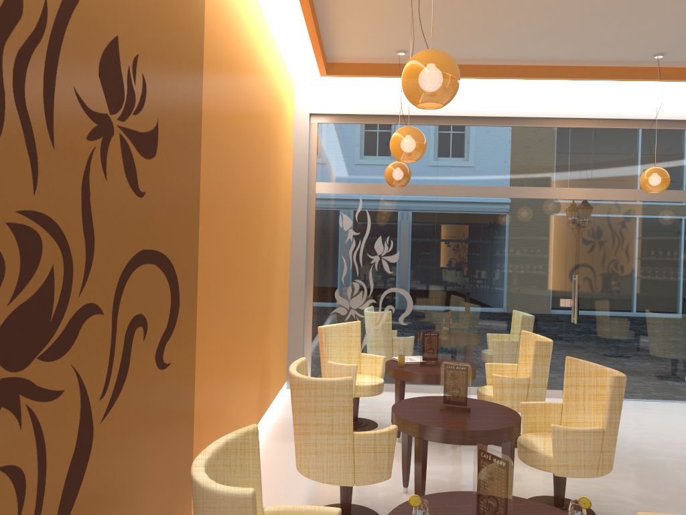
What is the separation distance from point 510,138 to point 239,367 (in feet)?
15.3

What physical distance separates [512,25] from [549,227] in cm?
271

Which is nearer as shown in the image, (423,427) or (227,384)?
(423,427)

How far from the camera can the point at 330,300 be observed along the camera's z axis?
7.60m

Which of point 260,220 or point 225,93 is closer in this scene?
point 225,93

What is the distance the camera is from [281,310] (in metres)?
6.91

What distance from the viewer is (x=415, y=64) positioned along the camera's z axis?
291 centimetres

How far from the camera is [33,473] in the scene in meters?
1.83

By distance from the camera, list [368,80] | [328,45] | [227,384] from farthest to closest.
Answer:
[368,80] > [328,45] > [227,384]

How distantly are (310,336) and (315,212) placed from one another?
160cm

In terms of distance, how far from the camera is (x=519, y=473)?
15.8ft

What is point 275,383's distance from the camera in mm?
6658

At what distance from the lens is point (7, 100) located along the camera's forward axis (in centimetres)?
165

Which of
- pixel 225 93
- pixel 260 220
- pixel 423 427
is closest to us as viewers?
pixel 423 427

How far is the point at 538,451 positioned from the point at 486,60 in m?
4.59

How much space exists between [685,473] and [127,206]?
489 centimetres

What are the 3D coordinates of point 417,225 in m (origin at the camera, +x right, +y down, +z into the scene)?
(0.95, -0.40, 7.55)

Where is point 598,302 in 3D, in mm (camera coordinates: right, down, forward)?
(3203, 567, 7445)

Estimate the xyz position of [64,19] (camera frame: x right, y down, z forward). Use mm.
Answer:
(-909, -778, 1940)

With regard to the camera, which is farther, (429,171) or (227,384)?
(429,171)

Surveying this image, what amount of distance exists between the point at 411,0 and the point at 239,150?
2.15 m

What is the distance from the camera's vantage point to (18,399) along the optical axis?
174 centimetres

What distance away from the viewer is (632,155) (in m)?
7.42
